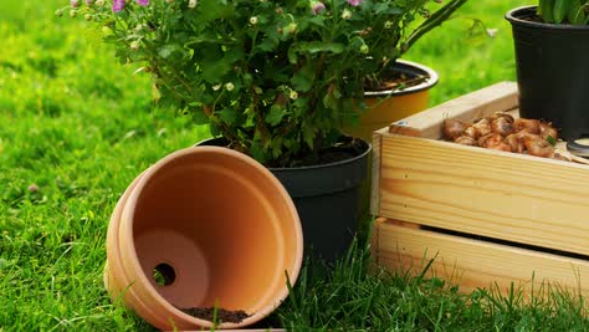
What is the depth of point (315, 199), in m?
4.806
